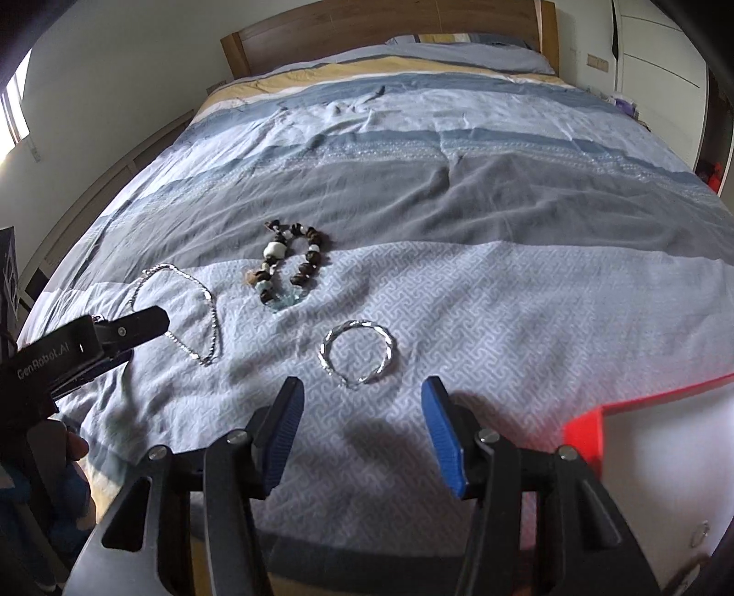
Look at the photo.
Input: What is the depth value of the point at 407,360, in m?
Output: around 0.142 m
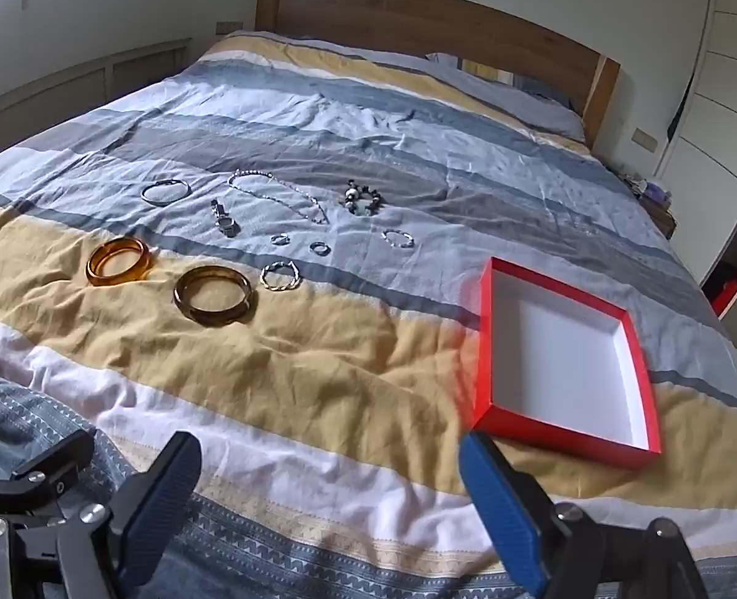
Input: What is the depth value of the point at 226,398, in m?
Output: around 0.253 m
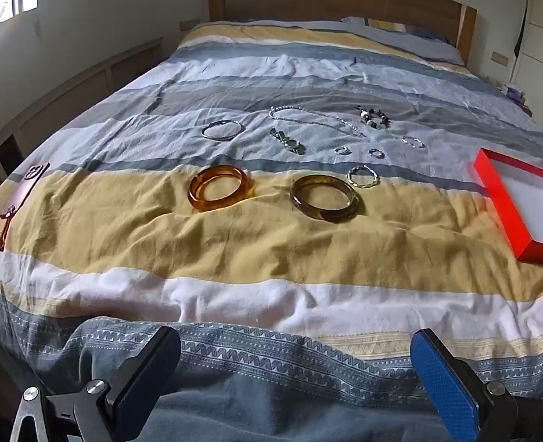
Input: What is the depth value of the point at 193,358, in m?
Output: around 0.165 m
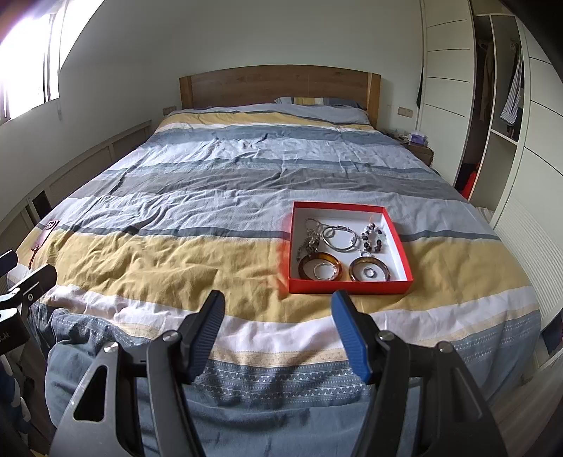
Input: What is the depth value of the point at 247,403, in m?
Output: around 0.203 m
